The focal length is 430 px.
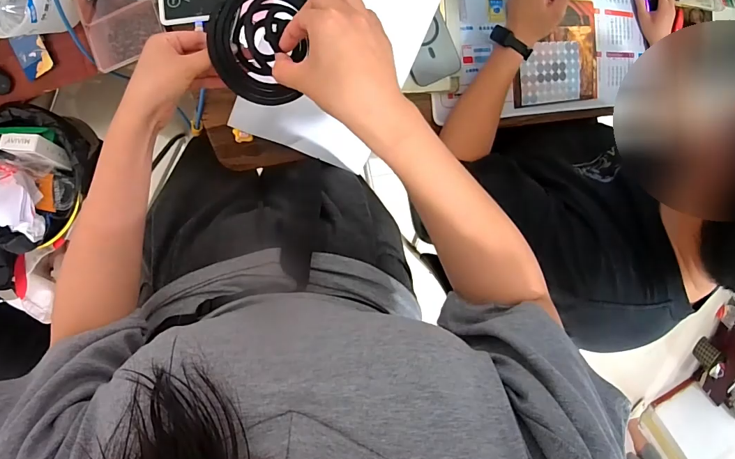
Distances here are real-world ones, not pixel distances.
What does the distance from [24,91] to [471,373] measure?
0.735 meters

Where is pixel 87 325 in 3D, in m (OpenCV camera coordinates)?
(-0.233, 0.084, 0.297)

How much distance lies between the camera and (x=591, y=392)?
0.263 meters

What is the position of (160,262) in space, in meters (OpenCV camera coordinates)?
(-0.220, 0.036, 0.418)

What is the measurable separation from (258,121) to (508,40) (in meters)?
0.383

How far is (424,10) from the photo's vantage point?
540 millimetres

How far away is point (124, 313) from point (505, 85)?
22.42 inches

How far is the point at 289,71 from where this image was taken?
30.9 centimetres

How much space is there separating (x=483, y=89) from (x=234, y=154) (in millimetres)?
377

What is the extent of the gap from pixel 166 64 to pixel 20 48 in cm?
41.3

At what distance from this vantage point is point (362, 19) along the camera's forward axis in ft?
0.931

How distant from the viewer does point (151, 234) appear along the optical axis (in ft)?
1.498

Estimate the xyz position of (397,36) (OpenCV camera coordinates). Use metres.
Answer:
(0.052, -0.264, 0.548)

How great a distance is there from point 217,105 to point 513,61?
42.9cm

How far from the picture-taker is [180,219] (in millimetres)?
470

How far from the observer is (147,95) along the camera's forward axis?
12.27 inches

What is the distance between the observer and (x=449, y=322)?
0.370m

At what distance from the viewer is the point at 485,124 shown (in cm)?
60.2
